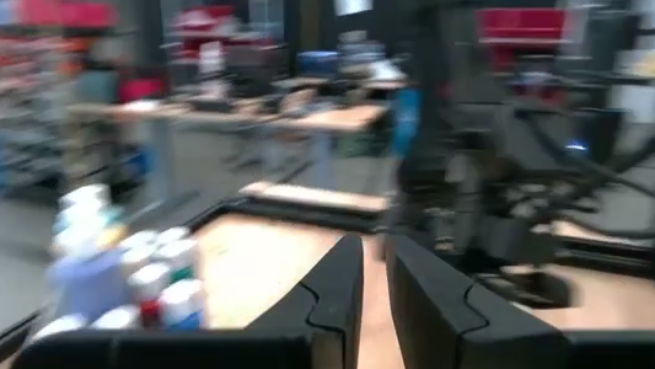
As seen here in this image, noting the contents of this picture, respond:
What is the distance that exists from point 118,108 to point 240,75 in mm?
903

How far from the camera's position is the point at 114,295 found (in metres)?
0.337

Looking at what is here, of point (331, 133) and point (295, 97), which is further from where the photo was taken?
point (295, 97)

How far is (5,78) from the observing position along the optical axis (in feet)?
9.335

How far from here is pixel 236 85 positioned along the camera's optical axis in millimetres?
2850

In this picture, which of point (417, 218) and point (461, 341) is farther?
point (417, 218)

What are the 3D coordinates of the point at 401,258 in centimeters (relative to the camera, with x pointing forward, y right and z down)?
(8.8, 1.6, 1.7)

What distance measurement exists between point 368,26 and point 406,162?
425.7 centimetres

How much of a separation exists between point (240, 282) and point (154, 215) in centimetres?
253.5

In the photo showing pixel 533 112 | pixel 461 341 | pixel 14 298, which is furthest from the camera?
pixel 14 298

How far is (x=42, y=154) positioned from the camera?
2.834m

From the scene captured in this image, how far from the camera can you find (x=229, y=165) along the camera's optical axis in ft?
13.157

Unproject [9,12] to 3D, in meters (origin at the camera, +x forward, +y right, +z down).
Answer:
(2.595, -2.038, -1.099)

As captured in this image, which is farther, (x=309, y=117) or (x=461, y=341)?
(x=309, y=117)

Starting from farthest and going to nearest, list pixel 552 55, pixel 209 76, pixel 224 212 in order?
pixel 552 55
pixel 209 76
pixel 224 212

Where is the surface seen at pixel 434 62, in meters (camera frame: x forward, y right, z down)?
(0.556, 0.151, -0.172)

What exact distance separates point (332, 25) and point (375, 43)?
55.0 centimetres

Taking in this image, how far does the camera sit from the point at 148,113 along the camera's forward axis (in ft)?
7.602

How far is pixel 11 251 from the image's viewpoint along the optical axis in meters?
2.339

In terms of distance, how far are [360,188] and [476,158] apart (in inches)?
116.25

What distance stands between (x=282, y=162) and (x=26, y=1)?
7.101 ft

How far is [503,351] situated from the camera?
45 millimetres

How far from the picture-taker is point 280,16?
4696 mm
